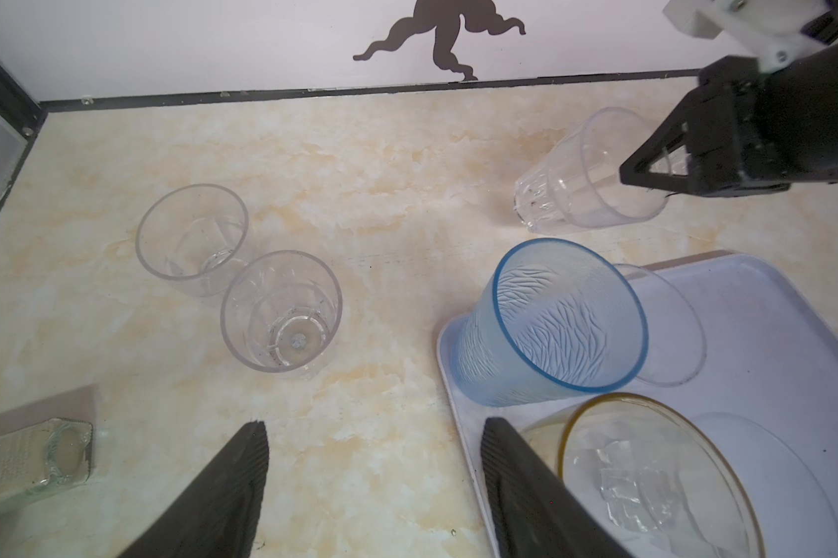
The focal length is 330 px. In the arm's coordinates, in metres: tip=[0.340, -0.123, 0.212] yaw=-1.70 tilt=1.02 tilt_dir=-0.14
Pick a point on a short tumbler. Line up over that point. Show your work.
Short tumbler: pixel (553, 336)
Spot straight below the gripper: (365, 461)
Error right in the picture ≈ 0.142 m
Error up in the picture ≈ 0.074 m
Picture right, in the arm's axes = (cos(yaw), sin(yaw)) = (cos(-1.70), sin(-1.70)) = (-0.129, -0.992)
Picture up, in the arm's axes = (-sin(yaw), cos(yaw)) = (0.992, -0.129)
Move = error right * picture right + error up * picture up = 0.142 * (-0.129, -0.992) + 0.074 * (0.992, -0.129) = (0.055, -0.150) m
Goal = tip + move = (0.340, -0.123) + (0.055, -0.150) = (0.395, -0.273) m
Length of the move = sqrt(0.055^2 + (-0.150)^2) = 0.160 m
Already lined up (within 0.02 m)? 0.160 >= 0.02, so no
